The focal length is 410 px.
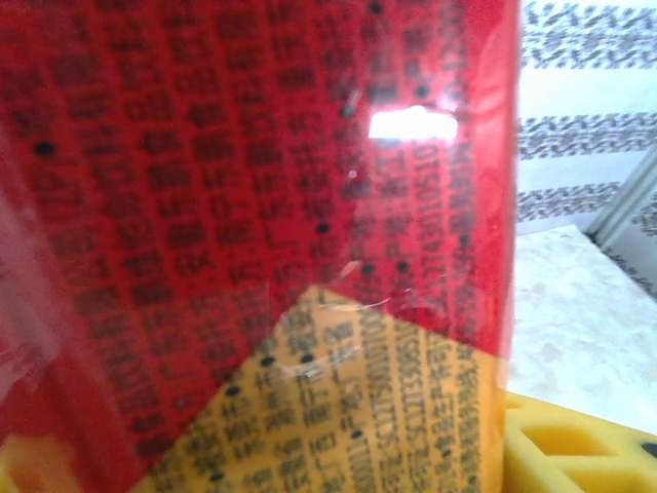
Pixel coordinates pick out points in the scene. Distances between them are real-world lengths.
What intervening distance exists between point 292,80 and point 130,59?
1.8 centimetres

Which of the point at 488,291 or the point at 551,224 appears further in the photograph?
the point at 551,224

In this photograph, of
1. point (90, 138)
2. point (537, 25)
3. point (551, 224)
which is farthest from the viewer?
point (551, 224)

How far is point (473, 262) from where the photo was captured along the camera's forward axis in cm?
6.1

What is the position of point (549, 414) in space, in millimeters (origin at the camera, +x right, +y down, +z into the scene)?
(41, 30, 72)

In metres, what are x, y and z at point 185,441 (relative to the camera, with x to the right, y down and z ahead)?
(-0.018, 0.025, 0.053)

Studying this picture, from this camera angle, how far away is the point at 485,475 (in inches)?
2.54

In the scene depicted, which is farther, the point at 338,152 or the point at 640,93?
the point at 640,93

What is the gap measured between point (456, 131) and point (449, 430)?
0.044m

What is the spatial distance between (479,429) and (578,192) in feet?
2.544

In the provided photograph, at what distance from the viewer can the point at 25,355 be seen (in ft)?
0.157

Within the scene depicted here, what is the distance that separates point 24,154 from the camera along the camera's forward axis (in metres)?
0.044

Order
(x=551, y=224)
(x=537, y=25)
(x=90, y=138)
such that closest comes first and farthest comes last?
(x=90, y=138) → (x=537, y=25) → (x=551, y=224)

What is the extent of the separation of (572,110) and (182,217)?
0.647 m

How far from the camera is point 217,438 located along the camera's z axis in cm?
5.4

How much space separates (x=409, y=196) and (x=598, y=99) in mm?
648

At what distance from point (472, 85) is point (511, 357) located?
0.572 meters

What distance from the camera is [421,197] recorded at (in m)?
0.057

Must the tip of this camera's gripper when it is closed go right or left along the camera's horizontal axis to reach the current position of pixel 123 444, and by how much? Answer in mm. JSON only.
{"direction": "left", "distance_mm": 26}

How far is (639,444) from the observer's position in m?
0.063

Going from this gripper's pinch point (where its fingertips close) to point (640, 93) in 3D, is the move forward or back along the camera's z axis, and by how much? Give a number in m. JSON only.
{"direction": "forward", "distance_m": 0.474}

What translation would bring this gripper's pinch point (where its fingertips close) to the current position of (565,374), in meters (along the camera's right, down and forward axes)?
(0.328, 0.133, 0.445)

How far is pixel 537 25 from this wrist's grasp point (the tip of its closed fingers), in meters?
0.505

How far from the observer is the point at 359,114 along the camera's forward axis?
0.052 m

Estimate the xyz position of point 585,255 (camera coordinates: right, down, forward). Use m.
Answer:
(0.475, 0.010, 0.719)

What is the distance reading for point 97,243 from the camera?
4.7 cm
